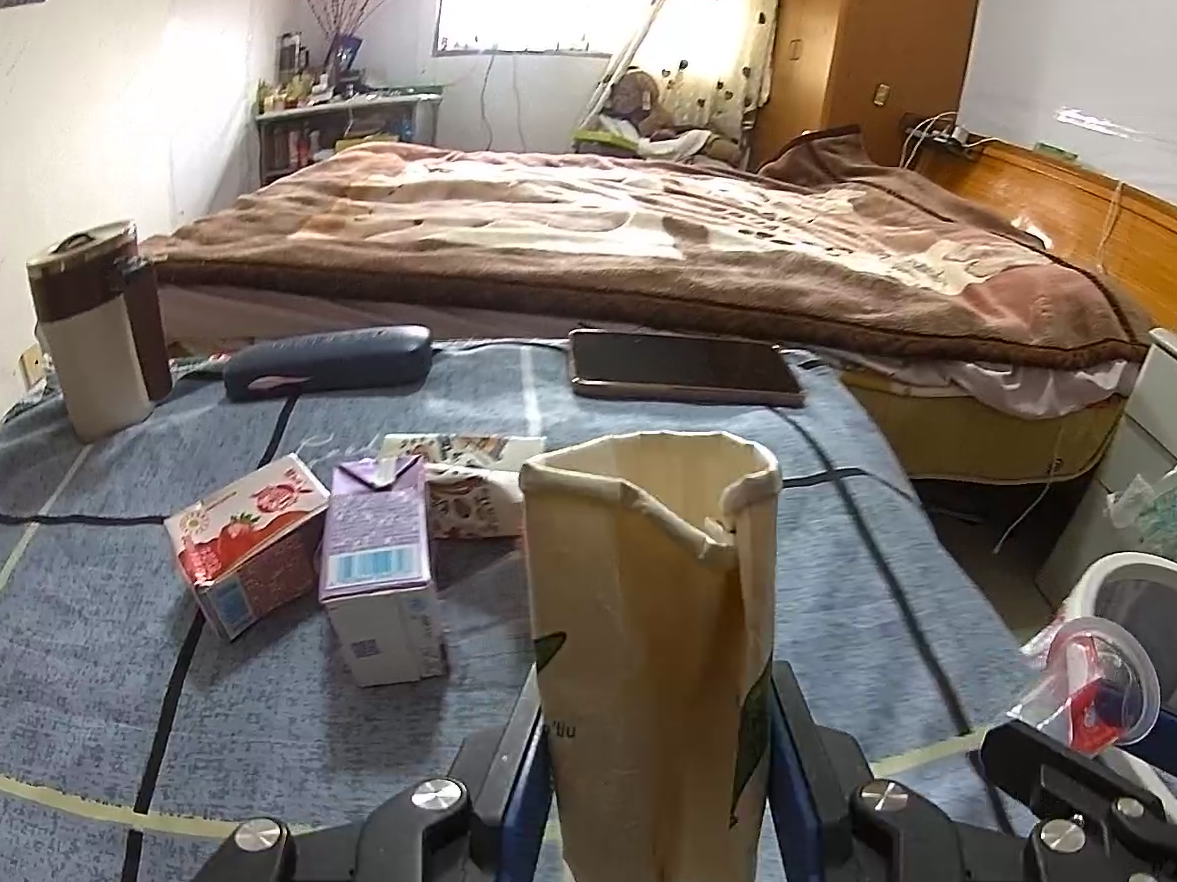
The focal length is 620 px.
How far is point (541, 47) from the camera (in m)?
2.061
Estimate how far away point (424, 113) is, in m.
1.927
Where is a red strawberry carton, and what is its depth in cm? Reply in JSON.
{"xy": [252, 547], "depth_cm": 19.9}
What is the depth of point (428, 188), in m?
1.079
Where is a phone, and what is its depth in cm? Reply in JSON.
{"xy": [687, 367], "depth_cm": 40.6}
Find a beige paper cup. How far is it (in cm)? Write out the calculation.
Location: (652, 662)
Edges: (538, 670), (770, 670)
Apparent size = 770 − 538 = 232 px
Physical size ≈ 3.7 cm
Distance = focal length × physical size ÷ apparent size = 620 × 3.7 ÷ 232 = 9.9 cm
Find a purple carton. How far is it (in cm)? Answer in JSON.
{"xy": [382, 572], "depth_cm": 17.9}
